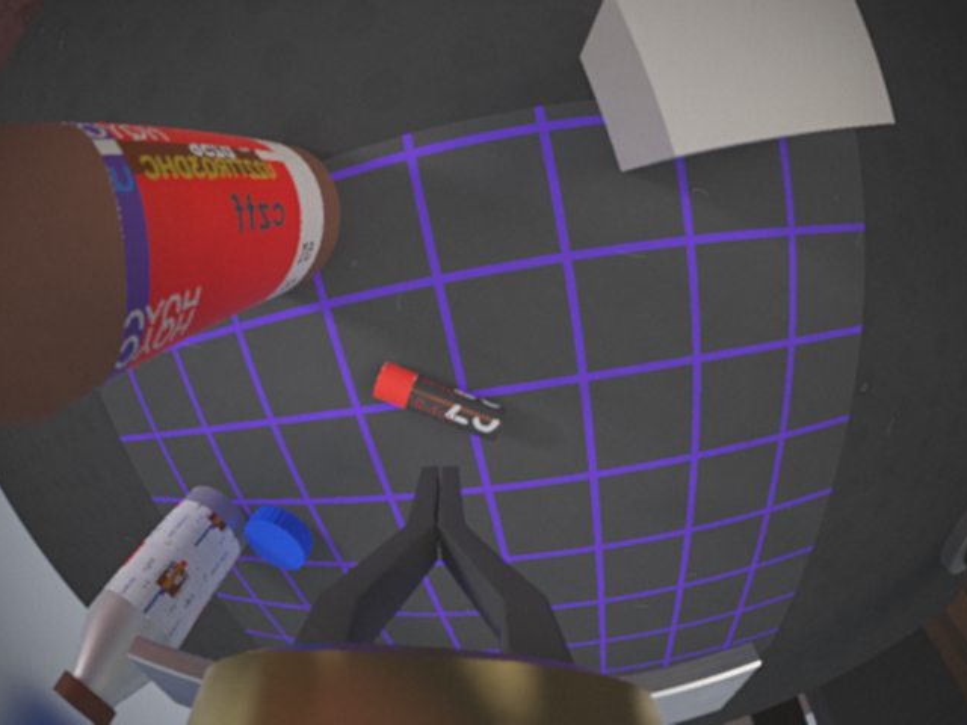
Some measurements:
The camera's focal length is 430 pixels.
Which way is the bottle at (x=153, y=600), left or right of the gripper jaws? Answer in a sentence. To reach the bottle at (x=153, y=600), the hand has to go left.
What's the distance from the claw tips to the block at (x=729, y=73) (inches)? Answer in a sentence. From the end effector fingertips to the block at (x=729, y=73) it is 5.6 inches.
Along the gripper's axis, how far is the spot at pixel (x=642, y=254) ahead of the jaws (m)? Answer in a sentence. Depth-wise, along the approach, the spot at pixel (x=642, y=254) lies in front of the fingers by 0.037 metres.
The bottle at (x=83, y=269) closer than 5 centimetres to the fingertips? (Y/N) N
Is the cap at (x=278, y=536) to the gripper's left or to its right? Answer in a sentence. The cap at (x=278, y=536) is positioned to the gripper's left.
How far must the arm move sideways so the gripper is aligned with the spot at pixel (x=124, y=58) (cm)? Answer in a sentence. The lateral offset of the spot at pixel (x=124, y=58) from the gripper fingertips is 16.8 centimetres to the left.
